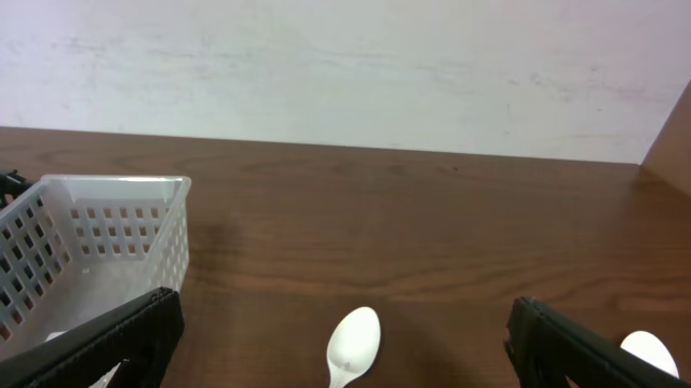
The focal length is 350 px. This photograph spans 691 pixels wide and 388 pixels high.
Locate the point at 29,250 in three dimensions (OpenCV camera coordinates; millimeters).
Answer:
(-244, 45, 271)

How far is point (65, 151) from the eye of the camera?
54.6 cm

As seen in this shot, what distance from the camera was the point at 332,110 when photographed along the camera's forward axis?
23.11 inches

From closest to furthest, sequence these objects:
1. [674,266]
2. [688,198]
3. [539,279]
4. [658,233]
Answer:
[539,279] < [674,266] < [658,233] < [688,198]

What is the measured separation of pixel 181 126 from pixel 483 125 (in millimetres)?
518

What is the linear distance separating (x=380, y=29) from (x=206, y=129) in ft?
1.085

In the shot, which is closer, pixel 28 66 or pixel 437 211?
pixel 437 211

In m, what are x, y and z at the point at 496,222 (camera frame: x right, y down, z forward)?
(0.198, 0.039, 0.450)

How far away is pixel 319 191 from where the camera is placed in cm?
48.9

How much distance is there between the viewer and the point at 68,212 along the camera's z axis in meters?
0.309

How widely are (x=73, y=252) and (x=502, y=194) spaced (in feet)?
1.716

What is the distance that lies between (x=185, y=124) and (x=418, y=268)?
462 mm

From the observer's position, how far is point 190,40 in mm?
525

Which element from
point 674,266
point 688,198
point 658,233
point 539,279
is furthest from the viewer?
point 688,198

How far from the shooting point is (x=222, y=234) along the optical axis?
1.304ft

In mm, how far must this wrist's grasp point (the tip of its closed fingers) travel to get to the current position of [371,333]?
210

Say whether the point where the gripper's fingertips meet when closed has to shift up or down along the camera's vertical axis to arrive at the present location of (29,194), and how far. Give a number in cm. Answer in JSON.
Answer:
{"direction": "up", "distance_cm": 3.3}

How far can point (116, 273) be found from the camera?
0.328 m

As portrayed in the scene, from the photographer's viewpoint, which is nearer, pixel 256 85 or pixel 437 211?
pixel 437 211

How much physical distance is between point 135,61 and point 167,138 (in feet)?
0.427

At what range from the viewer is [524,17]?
51.3 centimetres

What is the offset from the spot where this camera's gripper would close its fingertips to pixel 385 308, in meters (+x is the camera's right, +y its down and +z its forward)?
(0.040, 0.072, 0.225)

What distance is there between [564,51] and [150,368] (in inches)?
25.71

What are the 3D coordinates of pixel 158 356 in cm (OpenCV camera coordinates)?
(-4.5, 4.0, 8.5)

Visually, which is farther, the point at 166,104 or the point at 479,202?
the point at 166,104

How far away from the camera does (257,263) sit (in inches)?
14.22

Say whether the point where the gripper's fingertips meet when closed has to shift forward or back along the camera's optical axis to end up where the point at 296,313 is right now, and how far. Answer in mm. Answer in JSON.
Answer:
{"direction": "forward", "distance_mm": 215}
